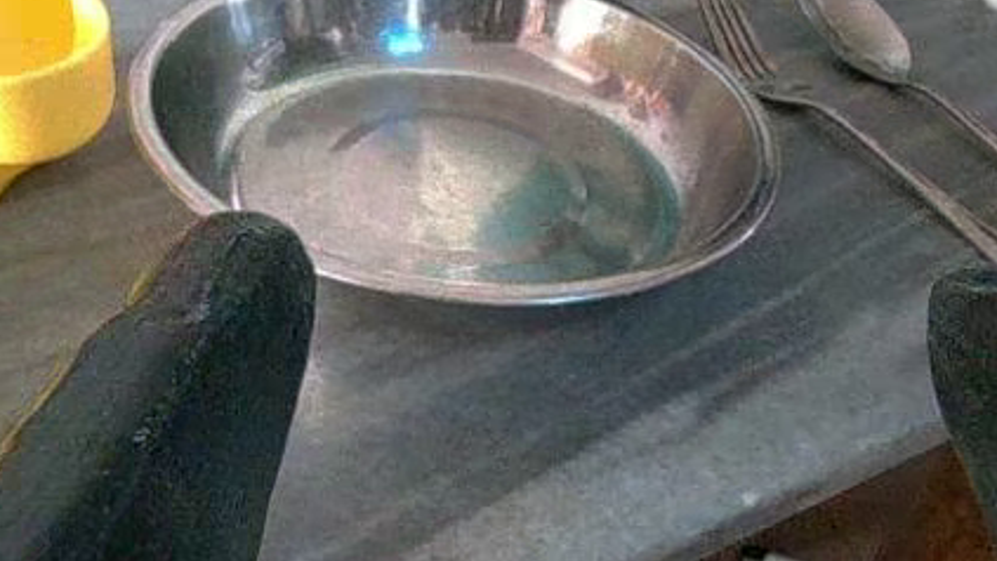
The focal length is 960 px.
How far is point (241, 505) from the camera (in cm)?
8.1
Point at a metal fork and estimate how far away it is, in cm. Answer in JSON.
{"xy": [724, 20], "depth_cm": 37.4}
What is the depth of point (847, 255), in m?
0.263
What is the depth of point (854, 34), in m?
0.375
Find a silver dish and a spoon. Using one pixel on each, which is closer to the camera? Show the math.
Silver dish: at (489, 137), depth ≈ 27.5 cm
Spoon: at (840, 8), depth ≈ 38.7 cm
Compare the depths: 27.5 < 38.7
Closer: silver dish
